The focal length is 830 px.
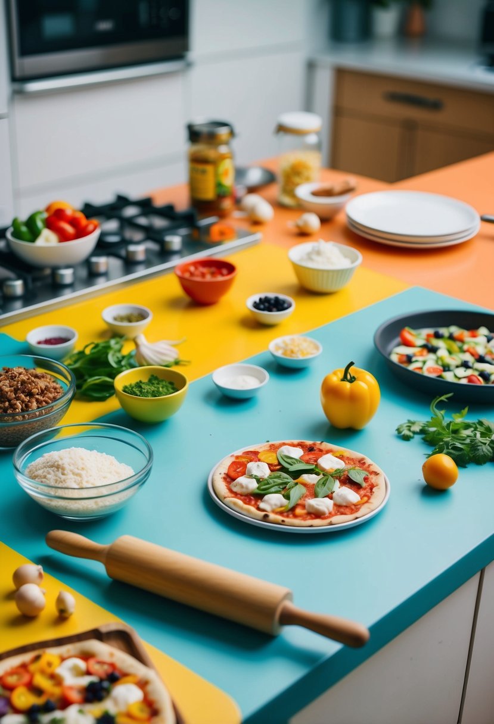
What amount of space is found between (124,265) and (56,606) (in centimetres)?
111

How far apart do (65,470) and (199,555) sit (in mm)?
221

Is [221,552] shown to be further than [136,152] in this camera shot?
No

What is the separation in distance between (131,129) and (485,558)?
3.02m

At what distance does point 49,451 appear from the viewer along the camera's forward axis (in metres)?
1.28

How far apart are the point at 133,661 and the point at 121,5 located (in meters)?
3.25

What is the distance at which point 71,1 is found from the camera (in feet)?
11.1

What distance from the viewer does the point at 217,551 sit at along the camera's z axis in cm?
113

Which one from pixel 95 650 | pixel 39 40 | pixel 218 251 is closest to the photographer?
pixel 95 650

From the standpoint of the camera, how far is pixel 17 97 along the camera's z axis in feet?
10.8

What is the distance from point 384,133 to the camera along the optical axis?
13.7 ft

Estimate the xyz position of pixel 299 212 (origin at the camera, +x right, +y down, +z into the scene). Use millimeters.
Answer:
(150, -427, 2387)

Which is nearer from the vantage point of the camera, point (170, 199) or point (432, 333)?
point (432, 333)

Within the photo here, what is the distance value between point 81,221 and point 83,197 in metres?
1.85

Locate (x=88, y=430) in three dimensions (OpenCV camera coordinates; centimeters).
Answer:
(-26, 11, 135)

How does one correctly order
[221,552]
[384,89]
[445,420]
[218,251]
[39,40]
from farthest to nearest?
[384,89], [39,40], [218,251], [445,420], [221,552]

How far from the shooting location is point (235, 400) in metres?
1.50

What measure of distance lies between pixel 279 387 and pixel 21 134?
2.27 m

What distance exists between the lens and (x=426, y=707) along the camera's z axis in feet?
4.05

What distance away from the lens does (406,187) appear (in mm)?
2574

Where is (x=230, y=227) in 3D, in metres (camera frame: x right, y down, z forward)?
(-0.04, -0.35, 2.20)

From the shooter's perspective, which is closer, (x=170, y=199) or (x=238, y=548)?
(x=238, y=548)

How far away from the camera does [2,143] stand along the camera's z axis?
3287 millimetres
